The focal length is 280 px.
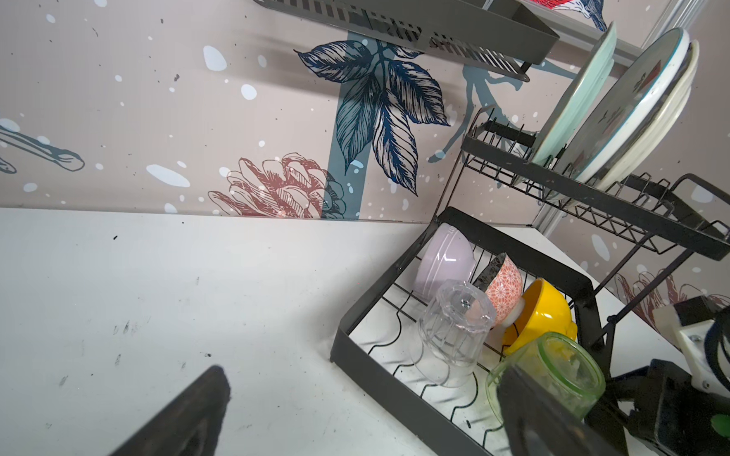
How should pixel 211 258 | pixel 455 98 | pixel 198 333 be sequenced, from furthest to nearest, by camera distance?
pixel 455 98 > pixel 211 258 > pixel 198 333

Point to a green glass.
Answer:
(562, 370)

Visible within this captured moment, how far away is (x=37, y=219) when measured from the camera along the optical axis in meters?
0.398

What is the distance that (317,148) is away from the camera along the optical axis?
536 mm

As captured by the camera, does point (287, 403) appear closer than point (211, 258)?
Yes

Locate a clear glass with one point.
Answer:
(455,327)

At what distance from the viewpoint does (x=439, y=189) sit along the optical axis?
2.226 feet

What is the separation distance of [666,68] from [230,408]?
50.6 cm

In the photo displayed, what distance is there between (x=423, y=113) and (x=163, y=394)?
1.859ft

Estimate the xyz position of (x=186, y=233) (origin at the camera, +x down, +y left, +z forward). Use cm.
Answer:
(0.8, 29.1, 45.0)

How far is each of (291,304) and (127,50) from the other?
0.405m

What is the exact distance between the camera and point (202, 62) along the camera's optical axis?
41.0 cm

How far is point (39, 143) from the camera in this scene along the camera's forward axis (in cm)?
40.1

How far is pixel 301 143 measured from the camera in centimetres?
52.1

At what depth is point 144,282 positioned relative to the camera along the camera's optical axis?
1.193ft

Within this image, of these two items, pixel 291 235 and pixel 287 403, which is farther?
pixel 291 235

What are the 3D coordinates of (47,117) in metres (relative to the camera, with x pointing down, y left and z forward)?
(-0.149, 0.458, 0.389)

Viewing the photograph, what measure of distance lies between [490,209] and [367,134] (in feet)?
1.365

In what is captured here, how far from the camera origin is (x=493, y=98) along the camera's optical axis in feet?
1.928
